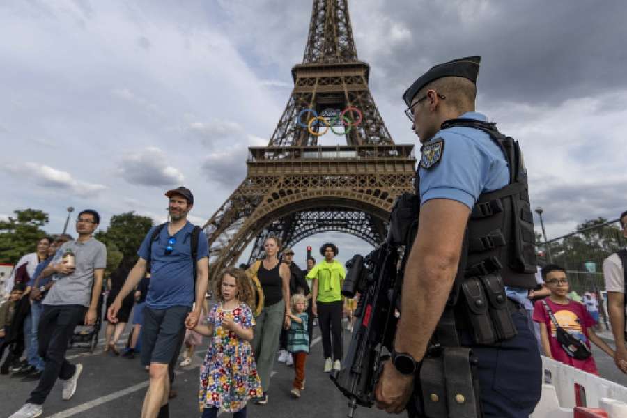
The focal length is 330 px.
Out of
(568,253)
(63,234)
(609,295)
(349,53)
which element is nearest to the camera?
(609,295)

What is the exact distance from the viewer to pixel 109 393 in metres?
3.85

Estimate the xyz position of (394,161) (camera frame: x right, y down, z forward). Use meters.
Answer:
(5.27, -3.05, 21.67)

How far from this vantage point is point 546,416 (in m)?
2.21

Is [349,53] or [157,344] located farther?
[349,53]

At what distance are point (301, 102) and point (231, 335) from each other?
79.8ft

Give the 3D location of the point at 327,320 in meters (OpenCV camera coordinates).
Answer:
(0.23, 1.78, 5.35)

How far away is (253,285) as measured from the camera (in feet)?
11.6

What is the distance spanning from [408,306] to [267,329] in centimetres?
319

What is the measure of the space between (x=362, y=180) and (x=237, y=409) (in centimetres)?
1996

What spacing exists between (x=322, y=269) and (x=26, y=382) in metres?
4.18

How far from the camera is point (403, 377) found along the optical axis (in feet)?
3.71

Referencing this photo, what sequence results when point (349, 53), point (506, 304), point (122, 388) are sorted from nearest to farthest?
point (506, 304), point (122, 388), point (349, 53)

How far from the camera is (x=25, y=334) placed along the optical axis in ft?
15.5

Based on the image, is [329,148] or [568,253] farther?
[329,148]

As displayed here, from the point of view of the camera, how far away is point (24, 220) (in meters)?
30.1

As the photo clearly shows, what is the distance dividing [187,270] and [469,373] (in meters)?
2.67

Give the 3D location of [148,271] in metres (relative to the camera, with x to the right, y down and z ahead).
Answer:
(-3.19, 1.21, 6.46)

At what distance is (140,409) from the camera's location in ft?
11.3

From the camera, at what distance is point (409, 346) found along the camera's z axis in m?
1.11

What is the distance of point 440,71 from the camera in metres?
1.51

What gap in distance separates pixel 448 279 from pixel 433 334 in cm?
27

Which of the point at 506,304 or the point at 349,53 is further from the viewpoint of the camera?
the point at 349,53
